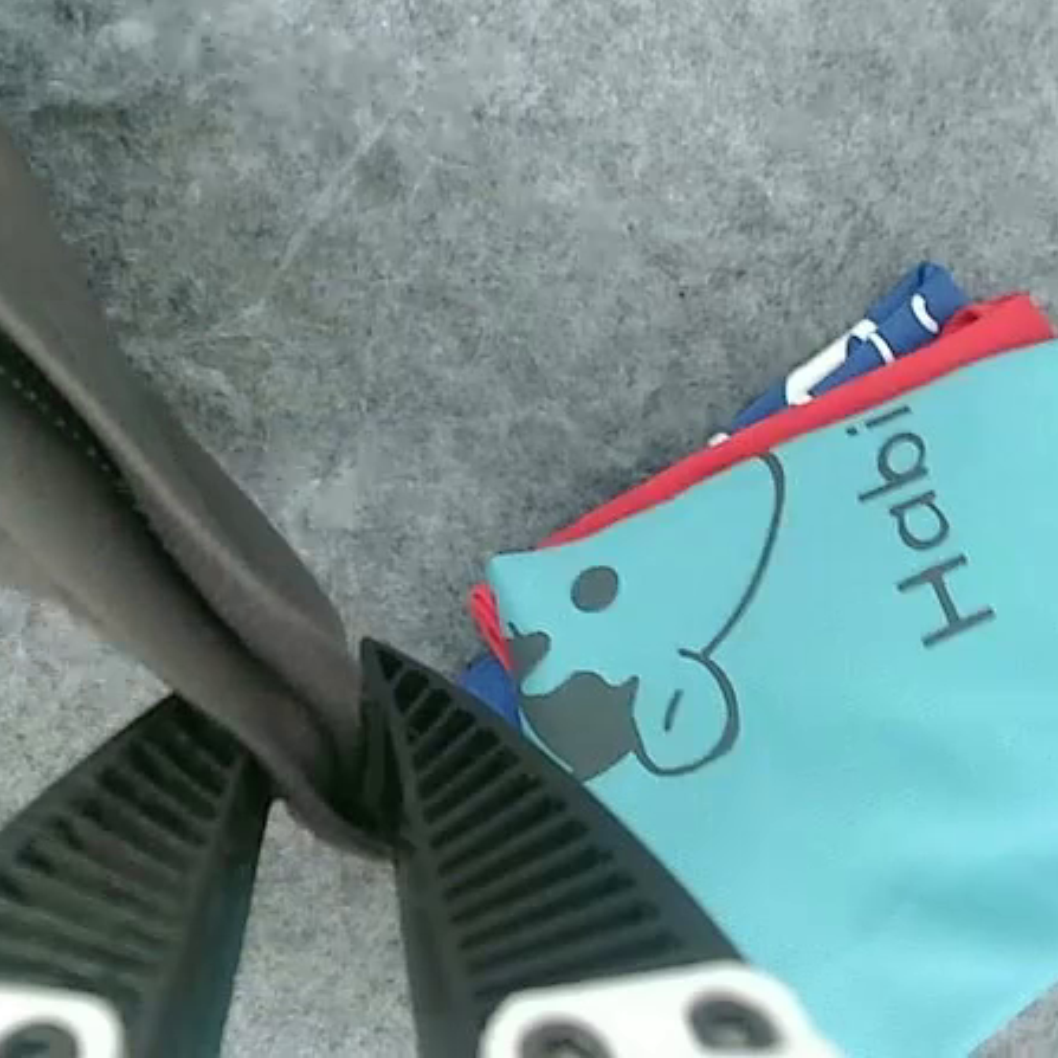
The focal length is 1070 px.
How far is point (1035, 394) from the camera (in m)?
0.25
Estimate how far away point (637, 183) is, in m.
0.26
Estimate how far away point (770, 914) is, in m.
0.23
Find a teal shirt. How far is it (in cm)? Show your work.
Position in the image: (846, 673)
Edge pixels: (801, 438), (1029, 999)
Apparent size = √((1029 - 801)² + (999 - 438)²) = 606 px
Actual size ≈ 12.9 cm
Depth = focal length × actual size / apparent size = 1070 × 12.9 / 606 = 22.8 cm
